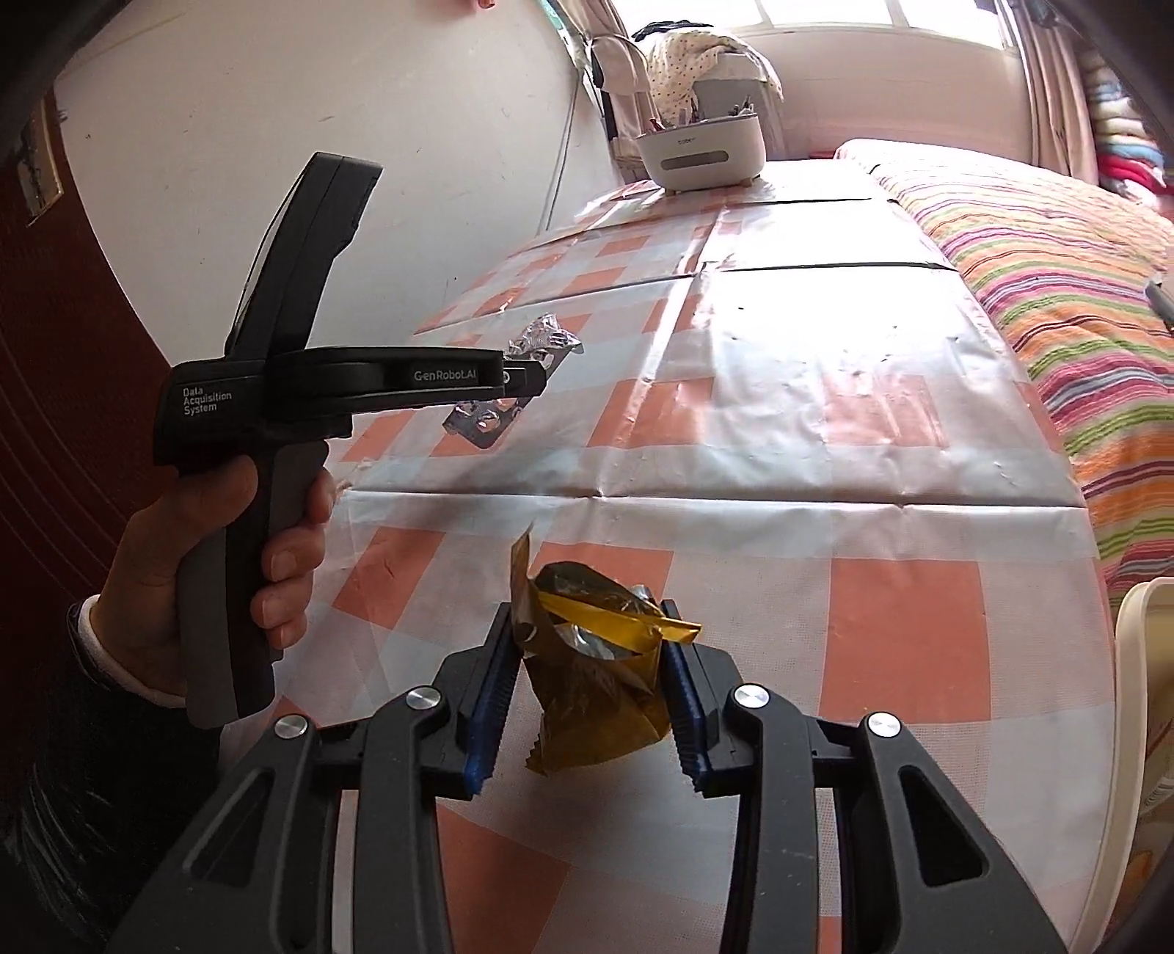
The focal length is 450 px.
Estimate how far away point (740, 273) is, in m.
0.313
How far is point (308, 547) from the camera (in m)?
0.143
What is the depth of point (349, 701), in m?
0.161
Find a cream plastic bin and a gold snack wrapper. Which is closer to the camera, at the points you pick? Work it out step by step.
Cream plastic bin: pixel (711, 153), depth ≈ 52.1 cm
Gold snack wrapper: pixel (588, 637), depth ≈ 10.1 cm
Depths: 10.1 < 52.1
Closer to the camera: gold snack wrapper
